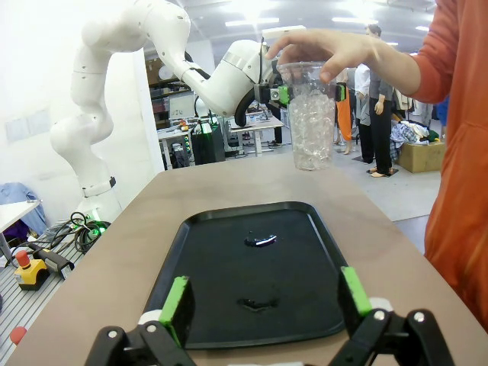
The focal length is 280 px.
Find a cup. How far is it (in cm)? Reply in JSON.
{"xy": [309, 117], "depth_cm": 35.3}
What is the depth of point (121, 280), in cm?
38.3
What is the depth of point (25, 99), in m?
1.714
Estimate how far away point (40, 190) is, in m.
2.002
